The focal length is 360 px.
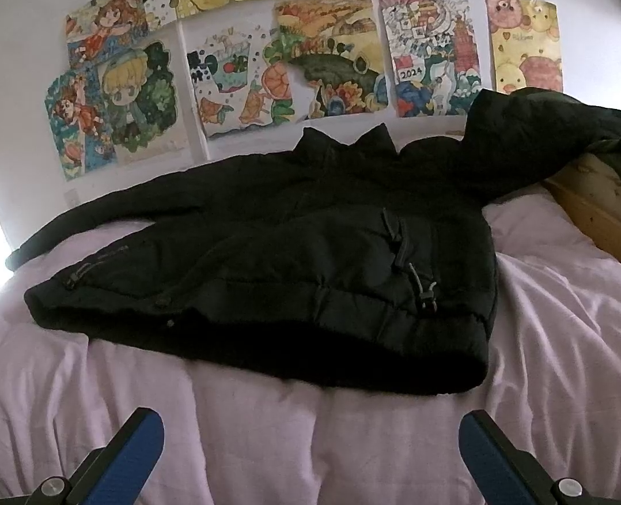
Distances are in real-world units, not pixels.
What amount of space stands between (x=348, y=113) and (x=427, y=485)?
0.915m

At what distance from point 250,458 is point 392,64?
3.121 ft

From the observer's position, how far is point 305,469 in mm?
186

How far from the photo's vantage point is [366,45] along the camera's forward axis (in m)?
0.825

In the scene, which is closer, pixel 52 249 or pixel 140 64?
pixel 52 249

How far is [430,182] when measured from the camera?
23.14 inches

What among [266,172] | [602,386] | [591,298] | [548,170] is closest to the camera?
[602,386]

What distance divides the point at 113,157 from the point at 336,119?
2.242ft

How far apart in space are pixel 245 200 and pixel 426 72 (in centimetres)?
63.3

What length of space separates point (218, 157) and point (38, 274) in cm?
63.1

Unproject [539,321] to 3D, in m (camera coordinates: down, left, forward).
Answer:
(0.045, -0.168, 0.216)

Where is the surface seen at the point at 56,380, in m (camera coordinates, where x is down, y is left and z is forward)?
(0.107, 0.235, 0.248)

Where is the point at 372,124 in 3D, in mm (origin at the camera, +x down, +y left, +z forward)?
(-359, -168, 927)

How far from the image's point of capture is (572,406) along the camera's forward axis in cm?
16.5

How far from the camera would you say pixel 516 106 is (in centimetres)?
49.0

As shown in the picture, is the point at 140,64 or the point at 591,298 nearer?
the point at 591,298

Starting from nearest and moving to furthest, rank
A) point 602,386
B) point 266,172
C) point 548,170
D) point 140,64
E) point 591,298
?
point 602,386 < point 591,298 < point 548,170 < point 266,172 < point 140,64

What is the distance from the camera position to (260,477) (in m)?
0.187

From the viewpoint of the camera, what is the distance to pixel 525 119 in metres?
0.477

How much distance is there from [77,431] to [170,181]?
0.547m

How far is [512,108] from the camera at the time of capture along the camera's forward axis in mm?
493

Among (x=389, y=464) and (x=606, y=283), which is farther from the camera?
(x=606, y=283)

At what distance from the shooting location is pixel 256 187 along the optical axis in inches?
26.41
